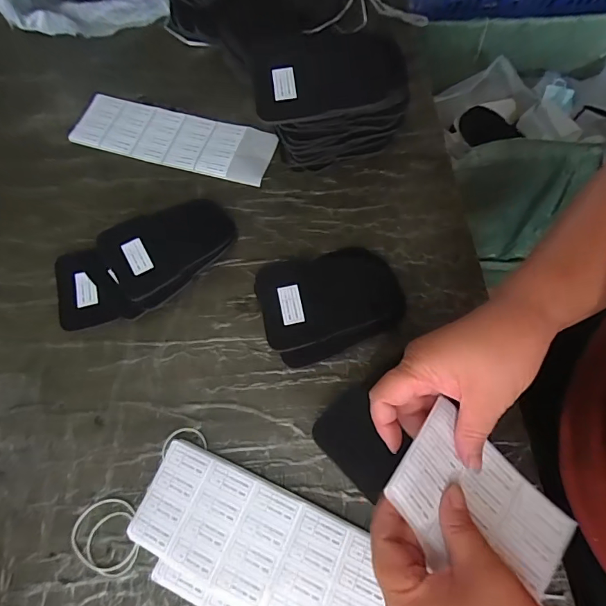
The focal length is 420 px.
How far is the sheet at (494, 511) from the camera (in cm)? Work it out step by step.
Endpoints: (405, 453), (547, 588)
True size ≈ 13.0 cm
Size in pixels = sqrt((547 - 405)^2 + (588 - 453)^2) = 196 px
Distance = focal length * true size / size in pixels = 420 * 13.0 / 196 = 27.9 cm
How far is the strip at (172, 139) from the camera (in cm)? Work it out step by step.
Endpoints: (81, 117), (271, 161)
True size ≈ 24.4 cm
Size in pixels = sqrt((271 - 81)^2 + (161 - 117)^2) = 195 px
Distance = focal length * true size / size in pixels = 420 * 24.4 / 195 = 52.6 cm
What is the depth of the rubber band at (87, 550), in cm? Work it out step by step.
Endpoints: (110, 497), (110, 578)
True size ≈ 6.8 cm
Size in pixels = 578 - 497 = 81 px
Distance = focal length * true size / size in pixels = 420 * 6.8 / 81 = 35.3 cm
